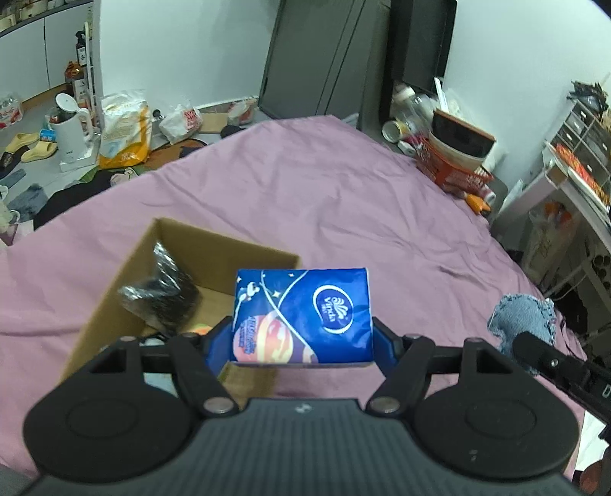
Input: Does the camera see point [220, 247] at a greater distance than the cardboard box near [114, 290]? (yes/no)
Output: yes
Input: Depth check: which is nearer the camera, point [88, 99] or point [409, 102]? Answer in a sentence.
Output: Depth-wise, of point [88, 99] and point [409, 102], the nearer is point [409, 102].
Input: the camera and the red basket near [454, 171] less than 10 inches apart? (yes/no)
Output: no
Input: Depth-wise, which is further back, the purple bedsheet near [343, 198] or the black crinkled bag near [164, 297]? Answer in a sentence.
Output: When the purple bedsheet near [343, 198] and the black crinkled bag near [164, 297] are compared by camera distance, the farther is the purple bedsheet.
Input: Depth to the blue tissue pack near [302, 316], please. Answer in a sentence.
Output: Looking through the camera, the blue tissue pack near [302, 316] is about 5.0 inches away.
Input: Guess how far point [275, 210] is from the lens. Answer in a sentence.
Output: The z-distance from the camera to point [275, 210] is 16.5 inches.
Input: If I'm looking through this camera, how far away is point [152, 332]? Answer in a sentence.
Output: Point [152, 332] sits 10.5 inches from the camera.
